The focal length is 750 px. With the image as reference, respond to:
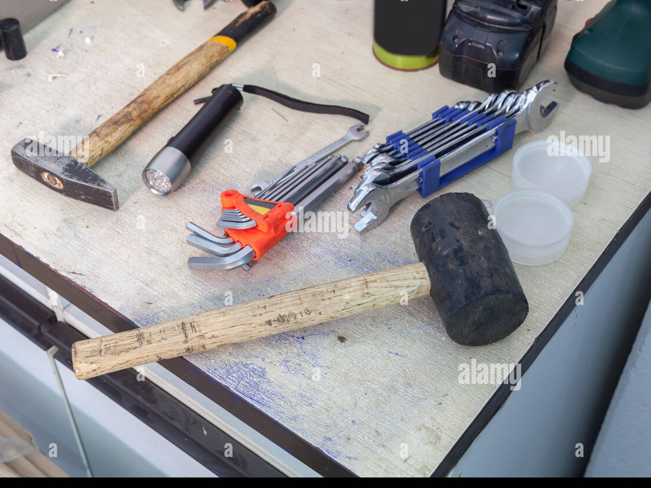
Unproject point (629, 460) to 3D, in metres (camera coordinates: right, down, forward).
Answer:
(0.48, 0.34, 1.18)

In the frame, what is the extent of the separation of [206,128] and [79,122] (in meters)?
0.18

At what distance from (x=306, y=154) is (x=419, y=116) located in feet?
0.53

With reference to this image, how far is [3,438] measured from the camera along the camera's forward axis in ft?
3.65

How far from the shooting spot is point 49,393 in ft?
3.69

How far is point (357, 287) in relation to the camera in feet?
2.45

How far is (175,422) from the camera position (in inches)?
35.3

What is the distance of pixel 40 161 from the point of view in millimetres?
874

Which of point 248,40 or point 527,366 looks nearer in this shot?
point 527,366

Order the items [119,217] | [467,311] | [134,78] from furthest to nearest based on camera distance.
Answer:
[134,78], [119,217], [467,311]

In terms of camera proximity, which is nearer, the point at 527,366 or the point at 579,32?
the point at 527,366

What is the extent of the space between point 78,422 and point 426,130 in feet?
2.24

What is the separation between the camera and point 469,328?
2.39ft

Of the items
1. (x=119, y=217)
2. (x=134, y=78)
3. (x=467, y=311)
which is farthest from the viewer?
(x=134, y=78)

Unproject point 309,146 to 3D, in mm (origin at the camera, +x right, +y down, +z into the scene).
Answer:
(-21, -122, 947)

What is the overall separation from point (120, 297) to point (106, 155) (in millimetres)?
218

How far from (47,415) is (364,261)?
2.19ft

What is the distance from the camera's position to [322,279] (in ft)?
2.67

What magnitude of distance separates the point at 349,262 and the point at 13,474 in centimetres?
57

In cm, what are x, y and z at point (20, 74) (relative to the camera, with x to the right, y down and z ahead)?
(-42, -23, 103)

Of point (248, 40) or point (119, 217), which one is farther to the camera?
point (248, 40)

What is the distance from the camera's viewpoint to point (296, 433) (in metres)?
0.70

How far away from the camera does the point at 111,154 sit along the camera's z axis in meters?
0.94
